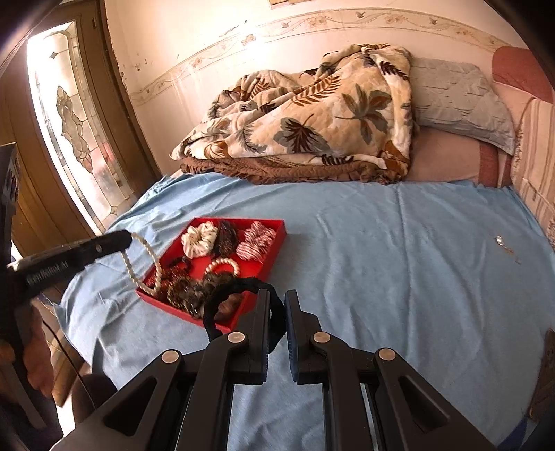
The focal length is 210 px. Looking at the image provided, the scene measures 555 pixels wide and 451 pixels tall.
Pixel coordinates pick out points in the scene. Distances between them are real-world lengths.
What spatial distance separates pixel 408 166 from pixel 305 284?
438 mm

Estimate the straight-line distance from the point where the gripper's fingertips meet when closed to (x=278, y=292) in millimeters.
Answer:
209

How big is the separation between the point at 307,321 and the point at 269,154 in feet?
1.793

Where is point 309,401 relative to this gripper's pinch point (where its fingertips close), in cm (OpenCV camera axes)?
(4.0, 15.0, 6.3)

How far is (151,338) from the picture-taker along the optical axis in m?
0.296

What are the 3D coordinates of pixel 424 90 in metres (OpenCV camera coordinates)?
(0.385, -0.383, 0.341)

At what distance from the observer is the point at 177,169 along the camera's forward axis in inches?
47.69

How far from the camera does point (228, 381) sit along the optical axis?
0.200 ft

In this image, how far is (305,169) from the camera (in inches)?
22.17

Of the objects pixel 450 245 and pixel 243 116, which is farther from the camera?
pixel 243 116

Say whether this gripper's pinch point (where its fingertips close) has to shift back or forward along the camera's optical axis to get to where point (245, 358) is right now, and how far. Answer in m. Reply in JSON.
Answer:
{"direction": "back", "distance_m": 0.058}

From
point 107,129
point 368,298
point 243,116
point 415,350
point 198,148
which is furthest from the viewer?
point 107,129

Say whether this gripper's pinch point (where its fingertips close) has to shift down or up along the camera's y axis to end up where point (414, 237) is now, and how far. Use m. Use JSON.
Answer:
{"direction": "up", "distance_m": 0.040}

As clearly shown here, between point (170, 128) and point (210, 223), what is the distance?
971 millimetres

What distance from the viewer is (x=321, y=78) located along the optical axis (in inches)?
20.86

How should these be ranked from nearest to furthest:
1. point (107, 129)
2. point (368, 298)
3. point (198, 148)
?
point (368, 298) → point (198, 148) → point (107, 129)

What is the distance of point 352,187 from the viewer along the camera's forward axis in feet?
1.682

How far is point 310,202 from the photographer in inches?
19.62

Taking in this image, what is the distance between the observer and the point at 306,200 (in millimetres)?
512

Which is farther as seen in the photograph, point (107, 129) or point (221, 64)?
point (107, 129)

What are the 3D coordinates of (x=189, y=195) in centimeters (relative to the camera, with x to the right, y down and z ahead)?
(-29.3, -15.4, 68.6)

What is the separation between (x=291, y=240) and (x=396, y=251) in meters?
0.202

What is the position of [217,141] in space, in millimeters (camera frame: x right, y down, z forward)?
(-191, -334, 649)

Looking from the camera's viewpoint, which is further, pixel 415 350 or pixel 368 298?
pixel 368 298

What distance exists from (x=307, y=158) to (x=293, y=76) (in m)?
0.414

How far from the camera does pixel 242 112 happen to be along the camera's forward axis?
1.941 feet

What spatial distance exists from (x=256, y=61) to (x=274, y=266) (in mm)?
844
